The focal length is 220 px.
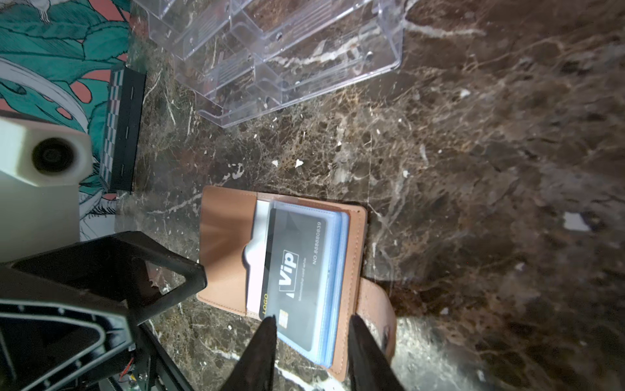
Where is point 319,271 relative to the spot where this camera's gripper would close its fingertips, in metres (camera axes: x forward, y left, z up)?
(0.053, -0.006, 0.006)

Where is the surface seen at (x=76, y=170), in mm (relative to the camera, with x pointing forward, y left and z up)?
(144, 154, 19)

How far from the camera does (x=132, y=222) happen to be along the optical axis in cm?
46.7

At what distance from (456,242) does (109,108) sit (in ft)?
2.232

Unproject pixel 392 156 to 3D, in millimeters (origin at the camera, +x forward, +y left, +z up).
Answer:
(130, -49, 25)

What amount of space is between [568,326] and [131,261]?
9.62 inches

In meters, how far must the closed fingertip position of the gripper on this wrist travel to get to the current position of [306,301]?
0.060

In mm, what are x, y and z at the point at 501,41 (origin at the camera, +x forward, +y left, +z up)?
(102, -89, 69)

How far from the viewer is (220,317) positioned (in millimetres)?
237

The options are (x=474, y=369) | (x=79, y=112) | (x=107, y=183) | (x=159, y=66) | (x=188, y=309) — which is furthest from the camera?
(x=79, y=112)

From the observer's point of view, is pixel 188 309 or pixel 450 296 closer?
pixel 450 296

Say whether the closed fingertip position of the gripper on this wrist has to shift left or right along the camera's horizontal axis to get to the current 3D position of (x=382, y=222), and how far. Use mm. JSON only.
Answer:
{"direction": "right", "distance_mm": 43}

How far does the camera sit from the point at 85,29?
54.3 centimetres

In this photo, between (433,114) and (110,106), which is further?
(110,106)

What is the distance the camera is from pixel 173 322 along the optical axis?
31.4cm

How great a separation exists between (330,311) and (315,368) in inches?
1.87

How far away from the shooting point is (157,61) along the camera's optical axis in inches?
16.22

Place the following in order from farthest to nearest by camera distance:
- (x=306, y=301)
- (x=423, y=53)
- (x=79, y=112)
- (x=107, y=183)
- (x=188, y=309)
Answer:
(x=79, y=112)
(x=107, y=183)
(x=188, y=309)
(x=306, y=301)
(x=423, y=53)

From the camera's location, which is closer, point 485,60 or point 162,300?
point 485,60

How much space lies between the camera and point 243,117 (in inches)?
8.82

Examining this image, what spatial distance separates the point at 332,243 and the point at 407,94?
0.095 m

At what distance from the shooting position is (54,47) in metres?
0.509

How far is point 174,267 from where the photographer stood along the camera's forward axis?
5.99 inches

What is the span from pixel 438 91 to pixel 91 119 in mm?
783

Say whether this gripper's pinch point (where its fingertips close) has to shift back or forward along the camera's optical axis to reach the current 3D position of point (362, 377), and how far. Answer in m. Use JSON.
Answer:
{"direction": "back", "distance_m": 0.025}

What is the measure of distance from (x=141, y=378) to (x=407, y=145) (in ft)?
1.586

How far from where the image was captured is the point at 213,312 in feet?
0.811
